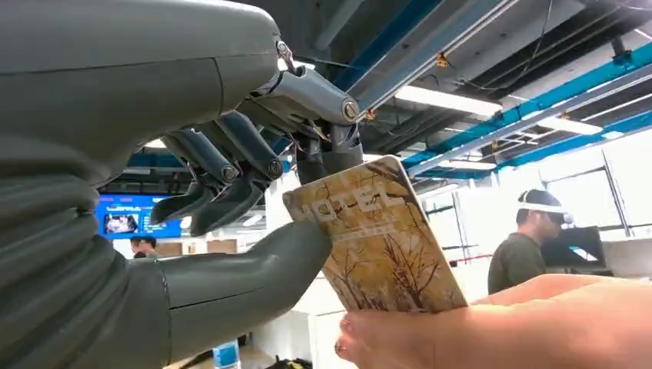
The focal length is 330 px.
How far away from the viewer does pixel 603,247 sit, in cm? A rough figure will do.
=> 175 cm
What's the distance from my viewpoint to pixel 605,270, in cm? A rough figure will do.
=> 170 cm
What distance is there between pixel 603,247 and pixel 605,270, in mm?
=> 126 mm
